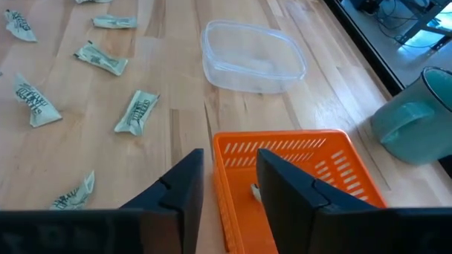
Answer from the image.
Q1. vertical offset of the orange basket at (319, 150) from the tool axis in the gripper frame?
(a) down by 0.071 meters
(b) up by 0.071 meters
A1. a

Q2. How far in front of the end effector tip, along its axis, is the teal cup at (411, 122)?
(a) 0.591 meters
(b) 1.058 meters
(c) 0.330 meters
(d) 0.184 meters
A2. d

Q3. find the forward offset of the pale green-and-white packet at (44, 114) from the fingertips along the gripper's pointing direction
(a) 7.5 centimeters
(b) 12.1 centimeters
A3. b

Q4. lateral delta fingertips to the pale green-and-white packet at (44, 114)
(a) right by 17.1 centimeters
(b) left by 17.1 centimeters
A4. b

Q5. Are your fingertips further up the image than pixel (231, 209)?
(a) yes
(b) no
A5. a

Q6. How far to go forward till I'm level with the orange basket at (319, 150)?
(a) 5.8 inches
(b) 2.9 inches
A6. a

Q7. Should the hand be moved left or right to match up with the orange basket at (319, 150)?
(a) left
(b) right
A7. b

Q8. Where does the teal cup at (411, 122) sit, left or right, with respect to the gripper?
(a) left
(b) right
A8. b

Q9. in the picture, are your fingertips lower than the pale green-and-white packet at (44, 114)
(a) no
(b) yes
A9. b

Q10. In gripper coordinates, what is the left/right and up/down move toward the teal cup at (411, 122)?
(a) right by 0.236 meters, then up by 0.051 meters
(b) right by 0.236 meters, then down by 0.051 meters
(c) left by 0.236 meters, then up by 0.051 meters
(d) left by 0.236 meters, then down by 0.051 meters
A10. b

